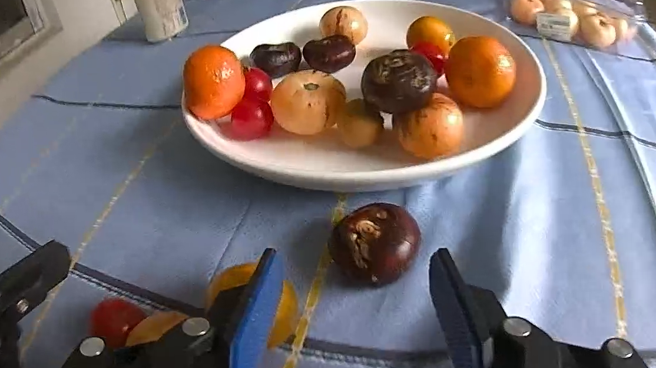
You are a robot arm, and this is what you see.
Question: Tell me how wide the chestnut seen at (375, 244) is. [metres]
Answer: I'd say 0.040 metres.

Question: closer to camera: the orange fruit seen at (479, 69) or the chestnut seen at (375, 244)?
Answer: The chestnut, I think.

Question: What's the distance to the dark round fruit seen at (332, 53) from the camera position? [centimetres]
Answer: The camera is 27.6 centimetres from the dark round fruit seen at (332, 53).

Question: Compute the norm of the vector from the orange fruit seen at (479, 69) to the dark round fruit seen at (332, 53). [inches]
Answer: 4.7 inches or so.

